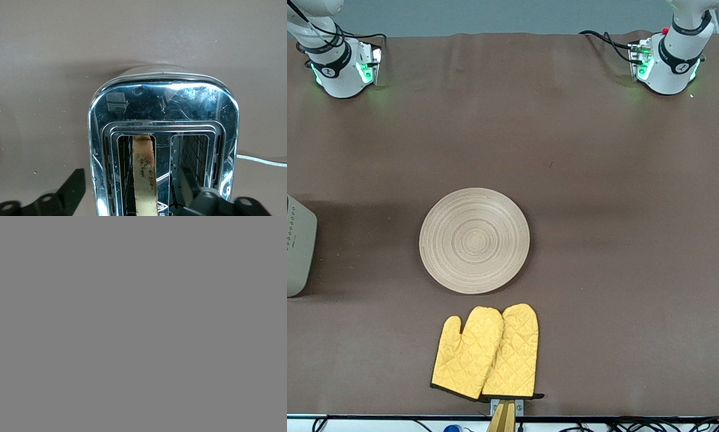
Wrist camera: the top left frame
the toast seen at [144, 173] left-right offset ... 0.011 meters right
